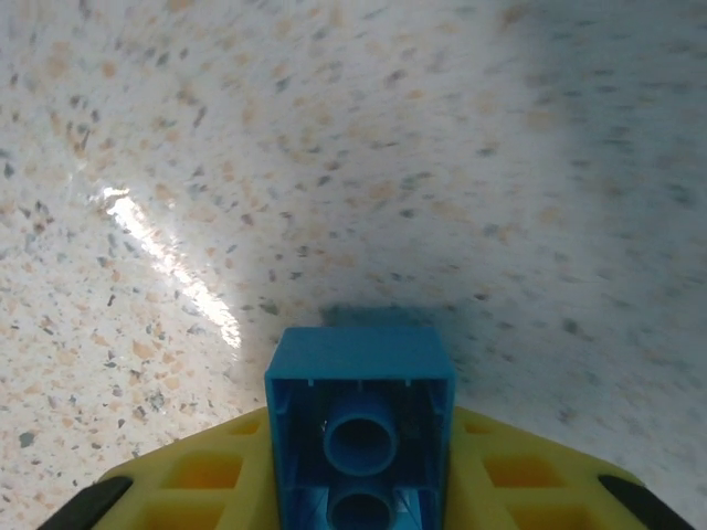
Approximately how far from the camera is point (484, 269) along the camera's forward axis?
0.097 meters

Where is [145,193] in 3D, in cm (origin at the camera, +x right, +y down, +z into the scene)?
(-4.5, -1.6, 9.2)

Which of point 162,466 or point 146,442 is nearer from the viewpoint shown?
point 162,466

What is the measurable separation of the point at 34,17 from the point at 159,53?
0.024 meters

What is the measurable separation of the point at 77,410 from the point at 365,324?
75 millimetres

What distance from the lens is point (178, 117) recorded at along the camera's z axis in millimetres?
88

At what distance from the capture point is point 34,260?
9.6 cm

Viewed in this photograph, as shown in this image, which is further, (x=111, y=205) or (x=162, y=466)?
(x=111, y=205)

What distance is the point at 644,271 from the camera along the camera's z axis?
0.097 m

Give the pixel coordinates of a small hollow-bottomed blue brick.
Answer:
(359, 426)

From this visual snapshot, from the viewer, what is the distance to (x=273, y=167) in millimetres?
91

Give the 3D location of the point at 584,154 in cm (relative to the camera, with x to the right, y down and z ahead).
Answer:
(4.9, -2.4, 9.1)

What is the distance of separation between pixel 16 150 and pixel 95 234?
2.3 centimetres

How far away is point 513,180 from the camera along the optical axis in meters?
0.092

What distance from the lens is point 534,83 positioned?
3.42 inches

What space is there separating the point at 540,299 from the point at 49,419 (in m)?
0.123

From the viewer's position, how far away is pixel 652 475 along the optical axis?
0.366 ft
